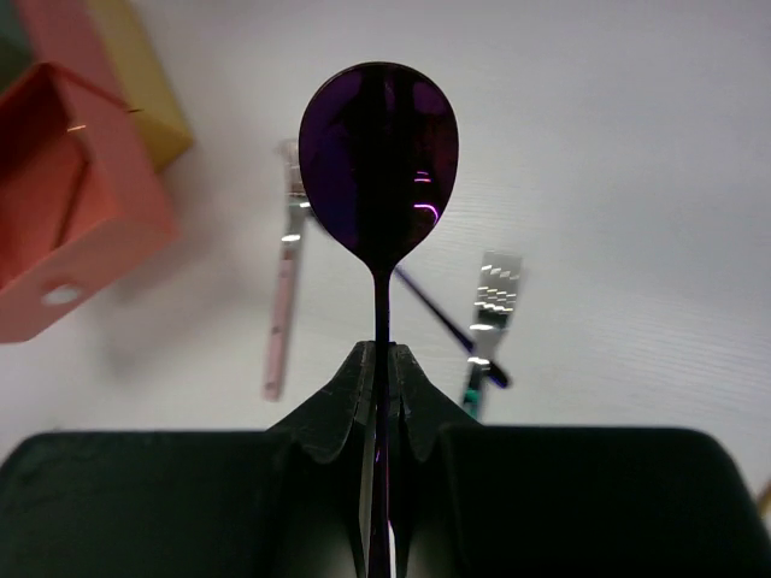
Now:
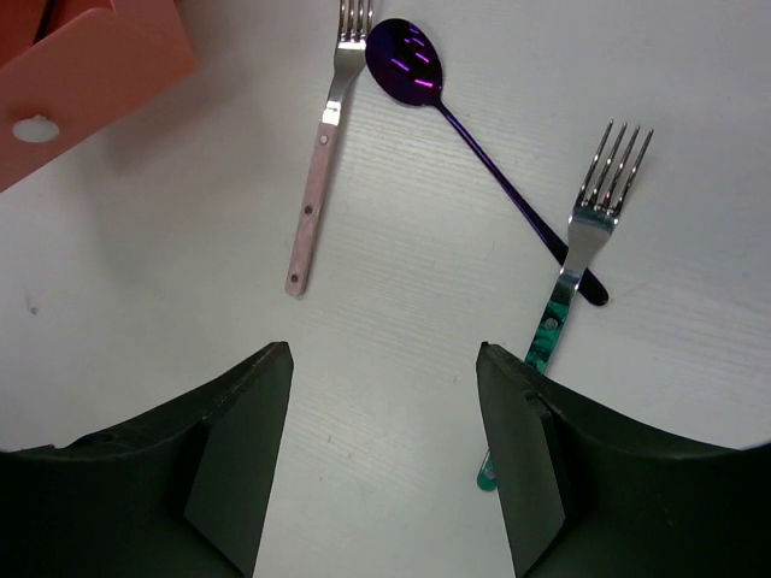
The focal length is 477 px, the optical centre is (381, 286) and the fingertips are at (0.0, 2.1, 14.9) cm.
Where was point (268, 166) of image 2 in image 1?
[241, 296]
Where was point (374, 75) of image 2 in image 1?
[322, 222]
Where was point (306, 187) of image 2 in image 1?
[273, 312]
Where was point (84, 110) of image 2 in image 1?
[95, 277]
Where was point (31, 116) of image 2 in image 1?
[56, 288]
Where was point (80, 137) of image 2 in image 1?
[92, 294]
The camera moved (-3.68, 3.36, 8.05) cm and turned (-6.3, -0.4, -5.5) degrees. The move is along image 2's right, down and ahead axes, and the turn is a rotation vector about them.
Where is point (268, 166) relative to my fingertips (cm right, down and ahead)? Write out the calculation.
Match in image 1: (241, 296)
Lens distortion: small
Without the rotation = (241, 296) rotated by (6.3, 0.4, 5.5) degrees = (246, 230)
Shift in y = 230 - 166 = 64 px
Pixels from centre = 230 - 286 = -56 px
Depth = (focal length * move down - pixels from centre * move ahead) / shift = (477 * 3.36 - (-56) * 8.05) / 64 = (1602.72 - (-450.8)) / 64 = 2053.52 / 64 = 32.1 cm
Right of the camera = (x - centre x) * depth / focal length = (268 - 381) * 32.1 / 477 = -7.6 cm
Down from the camera = (y - centre y) * depth / focal length = (166 - 286) * 32.1 / 477 = -8.1 cm
Offset = (right, down, depth) - fingertips = (-7.6, -8.1, 32.1) - (0.0, 2.1, 14.9) = (-7.6, -10.2, 17.2) cm
Between the fingers? no
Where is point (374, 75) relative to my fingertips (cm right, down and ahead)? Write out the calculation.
Match in image 1: (322, 222)
Lens distortion: small
Without the rotation = (322, 222) rotated by (6.3, 0.4, 5.5) degrees = (333, 162)
Shift in y = 162 - 75 = 87 px
Pixels from centre = 162 - 286 = -124 px
Depth = (focal length * move down - pixels from centre * move ahead) / shift = (477 * 3.36 - (-124) * 8.05) / 87 = (1602.72 - (-998.2)) / 87 = 2600.92 / 87 = 29.9 cm
Right of the camera ≈ -0.5 cm
Down from the camera ≈ -13.4 cm
Offset = (right, down, depth) - fingertips = (-0.5, -13.4, 29.9) - (0.0, 2.1, 14.9) = (-0.5, -15.5, 15.0) cm
Between the fingers? no
